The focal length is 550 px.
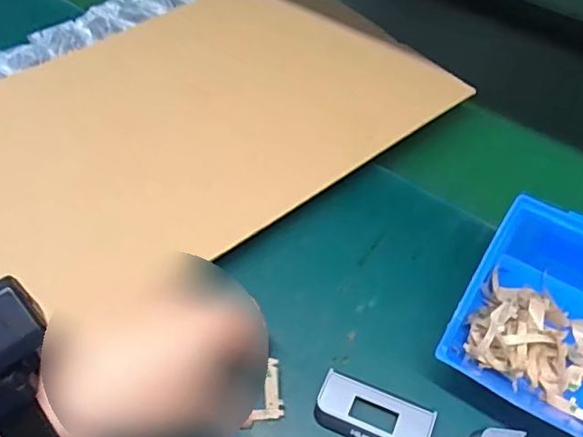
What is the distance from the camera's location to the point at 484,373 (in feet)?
1.174

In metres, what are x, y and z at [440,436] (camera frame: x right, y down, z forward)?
(0.095, 0.139, 0.342)

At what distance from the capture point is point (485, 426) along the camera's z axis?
0.341m

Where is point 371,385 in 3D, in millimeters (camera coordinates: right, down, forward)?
(53, 112, 363)

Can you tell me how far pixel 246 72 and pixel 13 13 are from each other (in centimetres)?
27.2

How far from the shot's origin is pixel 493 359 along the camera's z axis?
358 mm

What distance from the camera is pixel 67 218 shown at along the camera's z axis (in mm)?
555

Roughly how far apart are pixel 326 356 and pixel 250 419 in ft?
0.215

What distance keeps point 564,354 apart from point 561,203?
170mm

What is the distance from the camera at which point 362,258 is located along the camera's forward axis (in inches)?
16.74

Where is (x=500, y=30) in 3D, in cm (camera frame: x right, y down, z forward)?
(30.5, -27.5, 78.5)

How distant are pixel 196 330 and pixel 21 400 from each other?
115mm

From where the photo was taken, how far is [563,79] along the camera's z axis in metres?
0.773

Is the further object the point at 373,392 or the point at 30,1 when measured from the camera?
the point at 30,1

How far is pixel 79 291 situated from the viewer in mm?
563

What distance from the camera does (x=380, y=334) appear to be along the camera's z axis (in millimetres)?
388

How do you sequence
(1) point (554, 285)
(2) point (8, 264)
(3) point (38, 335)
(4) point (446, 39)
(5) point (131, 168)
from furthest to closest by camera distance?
1. (4) point (446, 39)
2. (5) point (131, 168)
3. (2) point (8, 264)
4. (1) point (554, 285)
5. (3) point (38, 335)

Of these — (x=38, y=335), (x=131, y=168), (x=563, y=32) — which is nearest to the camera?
(x=38, y=335)

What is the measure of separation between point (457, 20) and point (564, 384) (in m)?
0.618

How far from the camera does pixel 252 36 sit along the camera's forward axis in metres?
0.612

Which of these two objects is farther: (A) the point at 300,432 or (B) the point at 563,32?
(B) the point at 563,32

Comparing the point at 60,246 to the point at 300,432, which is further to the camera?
the point at 60,246

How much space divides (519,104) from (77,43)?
61.6 centimetres
